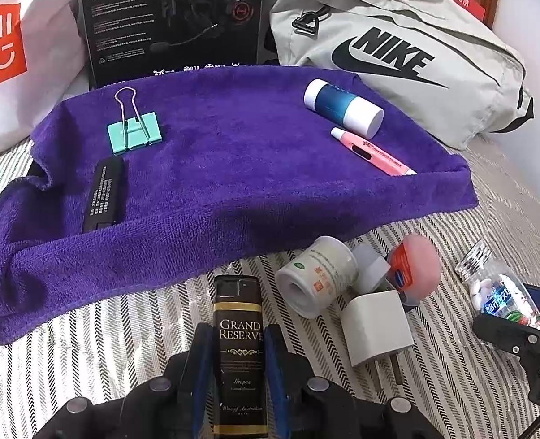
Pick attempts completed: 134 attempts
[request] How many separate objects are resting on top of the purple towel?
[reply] Four
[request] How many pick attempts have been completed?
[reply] 134 attempts
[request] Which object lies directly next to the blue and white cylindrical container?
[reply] The pink highlighter
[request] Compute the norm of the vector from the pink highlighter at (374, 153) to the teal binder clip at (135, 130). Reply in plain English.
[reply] The distance of the pink highlighter at (374, 153) from the teal binder clip at (135, 130) is about 19.6 cm.
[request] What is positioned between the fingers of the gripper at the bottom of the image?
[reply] The black item labelled Grand Reserve
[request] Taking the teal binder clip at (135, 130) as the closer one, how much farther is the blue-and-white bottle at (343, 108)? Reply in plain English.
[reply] The blue-and-white bottle at (343, 108) is farther from the camera than the teal binder clip at (135, 130) by 4.5 cm.
